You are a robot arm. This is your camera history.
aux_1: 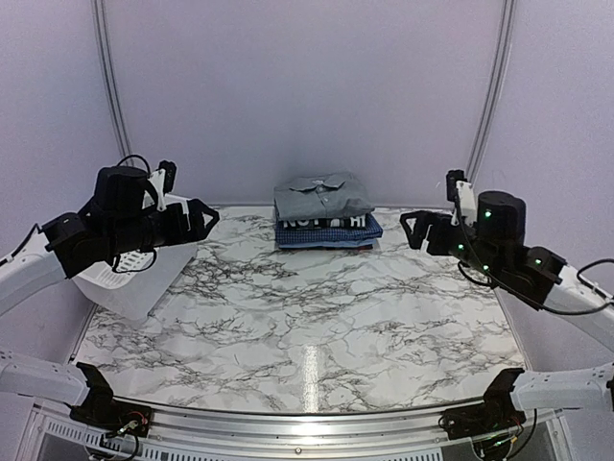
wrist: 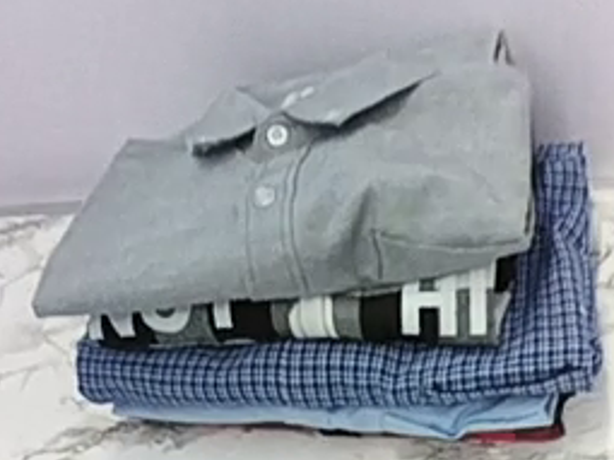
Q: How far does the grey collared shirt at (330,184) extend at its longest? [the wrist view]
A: 277 mm
